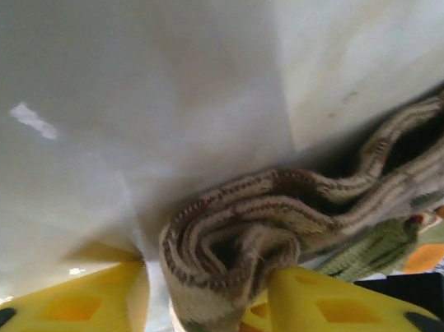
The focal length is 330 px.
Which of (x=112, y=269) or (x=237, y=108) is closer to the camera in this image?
(x=237, y=108)

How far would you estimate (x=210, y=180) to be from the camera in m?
0.076

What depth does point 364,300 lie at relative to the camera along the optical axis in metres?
0.071

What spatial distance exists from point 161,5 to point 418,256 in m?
0.494

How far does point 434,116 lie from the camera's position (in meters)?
0.100

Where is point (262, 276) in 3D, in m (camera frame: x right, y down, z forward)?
(0.011, 0.031, 0.093)

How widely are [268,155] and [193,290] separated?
0.036 metres

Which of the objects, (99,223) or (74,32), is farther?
(99,223)

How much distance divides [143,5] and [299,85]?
1.45 inches

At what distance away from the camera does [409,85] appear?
8.9 centimetres

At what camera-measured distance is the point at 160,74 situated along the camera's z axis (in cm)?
4.6

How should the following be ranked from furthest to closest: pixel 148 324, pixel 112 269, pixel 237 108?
pixel 148 324
pixel 112 269
pixel 237 108

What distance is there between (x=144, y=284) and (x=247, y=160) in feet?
0.146

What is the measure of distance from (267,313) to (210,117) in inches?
3.03

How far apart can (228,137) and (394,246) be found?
0.177 metres

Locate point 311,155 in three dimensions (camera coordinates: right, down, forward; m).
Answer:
(0.025, -0.003, 0.092)

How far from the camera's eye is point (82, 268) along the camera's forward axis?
0.078 meters

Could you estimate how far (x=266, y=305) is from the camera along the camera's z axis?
10.9cm

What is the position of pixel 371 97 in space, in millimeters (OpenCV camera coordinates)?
(38, -17, 83)

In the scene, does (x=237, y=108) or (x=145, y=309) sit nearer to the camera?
(x=237, y=108)

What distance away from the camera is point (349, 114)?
85 mm

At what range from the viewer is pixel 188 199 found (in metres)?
0.077

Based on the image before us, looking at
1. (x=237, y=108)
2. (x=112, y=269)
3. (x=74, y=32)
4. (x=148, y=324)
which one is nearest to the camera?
(x=74, y=32)
